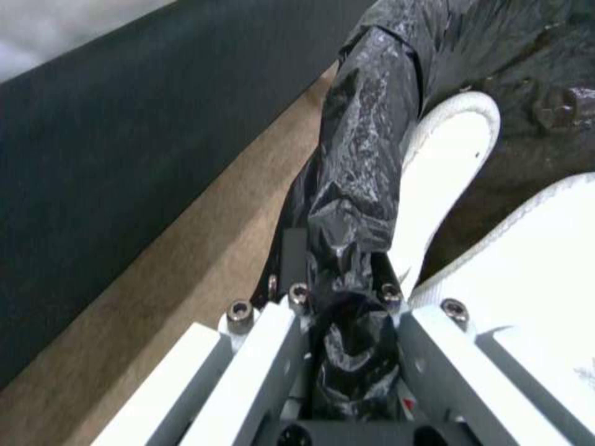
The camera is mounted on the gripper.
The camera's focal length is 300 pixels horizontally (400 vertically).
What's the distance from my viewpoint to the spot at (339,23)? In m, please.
Around 0.414 metres
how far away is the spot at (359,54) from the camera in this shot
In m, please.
Around 0.129 metres
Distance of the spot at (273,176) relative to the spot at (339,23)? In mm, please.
Around 245 millimetres
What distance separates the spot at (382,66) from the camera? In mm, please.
Around 128 millimetres
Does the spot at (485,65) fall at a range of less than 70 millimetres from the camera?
No
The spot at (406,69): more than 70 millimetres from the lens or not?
Yes
